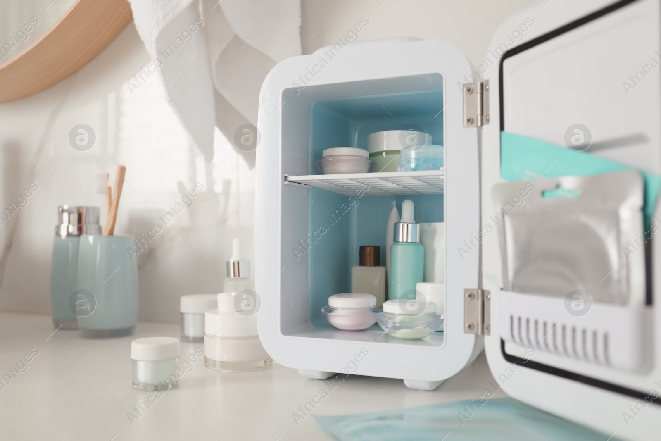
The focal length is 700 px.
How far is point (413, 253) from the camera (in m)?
0.68
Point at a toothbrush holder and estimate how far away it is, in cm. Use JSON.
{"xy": [105, 286], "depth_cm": 80.3}
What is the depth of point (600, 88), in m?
0.49
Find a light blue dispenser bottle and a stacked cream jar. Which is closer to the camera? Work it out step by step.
Light blue dispenser bottle: at (69, 261), depth ≈ 85.6 cm
Stacked cream jar: at (234, 335), depth ≈ 65.8 cm
Compare the depths: 65.8 < 85.6
Closer to the camera: stacked cream jar
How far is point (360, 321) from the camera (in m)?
0.65
